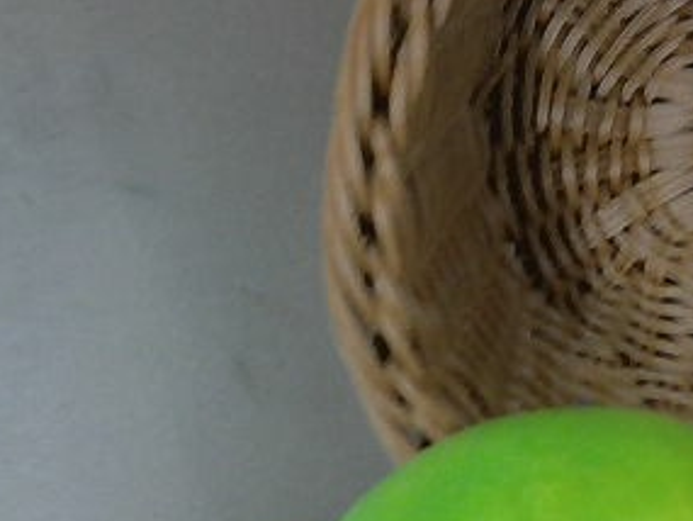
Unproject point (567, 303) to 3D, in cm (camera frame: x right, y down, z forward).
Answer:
(5.8, 1.1, 29.0)

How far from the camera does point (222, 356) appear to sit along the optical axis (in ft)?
1.03

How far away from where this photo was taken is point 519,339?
27.8 centimetres

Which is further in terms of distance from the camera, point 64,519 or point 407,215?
point 64,519

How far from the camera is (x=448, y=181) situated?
0.26 metres

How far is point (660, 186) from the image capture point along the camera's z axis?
273 millimetres

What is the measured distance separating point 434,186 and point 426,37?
0.160 feet

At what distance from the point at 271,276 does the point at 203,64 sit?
0.06 metres

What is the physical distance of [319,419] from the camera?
1.051 ft

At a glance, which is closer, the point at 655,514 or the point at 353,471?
the point at 655,514

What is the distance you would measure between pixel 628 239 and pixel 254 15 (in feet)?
0.35

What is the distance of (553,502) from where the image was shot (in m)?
0.14

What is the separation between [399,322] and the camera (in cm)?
23.0

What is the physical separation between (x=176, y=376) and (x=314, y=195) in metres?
0.07

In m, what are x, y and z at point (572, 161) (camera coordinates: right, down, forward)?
(0.055, -0.024, 0.272)

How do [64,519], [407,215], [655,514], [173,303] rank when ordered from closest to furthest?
[655,514]
[407,215]
[173,303]
[64,519]

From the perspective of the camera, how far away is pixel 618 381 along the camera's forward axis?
0.959ft

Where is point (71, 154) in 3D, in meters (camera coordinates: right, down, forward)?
(-0.068, -0.027, 0.294)

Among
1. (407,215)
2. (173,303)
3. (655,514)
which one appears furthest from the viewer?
(173,303)

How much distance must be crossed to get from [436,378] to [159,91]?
4.09 inches

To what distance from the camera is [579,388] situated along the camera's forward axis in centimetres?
28.5

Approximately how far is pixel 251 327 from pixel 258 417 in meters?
0.03
